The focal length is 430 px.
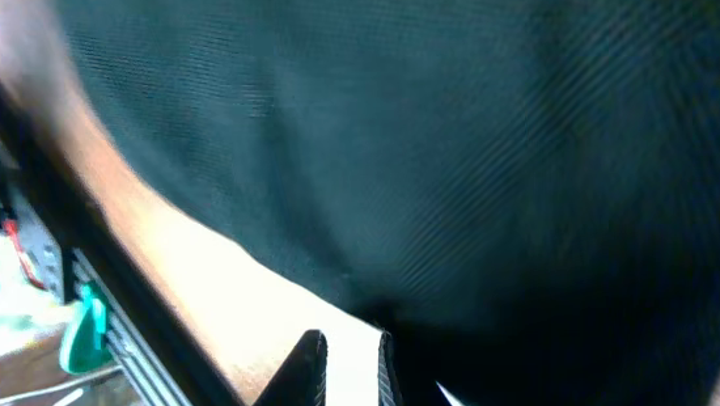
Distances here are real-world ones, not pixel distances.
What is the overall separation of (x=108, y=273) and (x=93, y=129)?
8.6 cm

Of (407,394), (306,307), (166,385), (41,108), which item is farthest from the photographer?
(41,108)

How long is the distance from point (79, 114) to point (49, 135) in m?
0.065

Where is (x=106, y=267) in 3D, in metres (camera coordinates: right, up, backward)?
(-0.155, -0.040, -0.256)

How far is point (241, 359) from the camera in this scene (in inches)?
8.02

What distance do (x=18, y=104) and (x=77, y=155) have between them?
9.5 centimetres

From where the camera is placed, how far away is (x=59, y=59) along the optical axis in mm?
237

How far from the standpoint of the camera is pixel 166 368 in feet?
0.733

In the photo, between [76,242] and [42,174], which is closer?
[76,242]

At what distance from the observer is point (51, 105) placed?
0.868 ft

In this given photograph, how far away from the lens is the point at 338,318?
151 millimetres

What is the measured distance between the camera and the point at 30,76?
0.273 m

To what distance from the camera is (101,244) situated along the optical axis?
0.267m

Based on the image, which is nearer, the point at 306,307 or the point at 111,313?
the point at 306,307

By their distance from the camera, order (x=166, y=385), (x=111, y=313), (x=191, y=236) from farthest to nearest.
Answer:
(x=111, y=313) → (x=166, y=385) → (x=191, y=236)

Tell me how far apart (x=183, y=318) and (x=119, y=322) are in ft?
0.153

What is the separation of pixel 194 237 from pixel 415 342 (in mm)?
130

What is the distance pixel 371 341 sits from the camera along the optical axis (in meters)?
0.144

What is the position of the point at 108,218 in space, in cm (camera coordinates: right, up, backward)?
(-15.7, -0.9, -26.0)

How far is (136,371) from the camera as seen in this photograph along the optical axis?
0.251m

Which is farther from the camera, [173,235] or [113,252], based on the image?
[113,252]

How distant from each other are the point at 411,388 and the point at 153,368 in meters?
0.215

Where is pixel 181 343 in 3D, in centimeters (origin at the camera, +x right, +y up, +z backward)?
(-10.1, -7.9, -23.6)
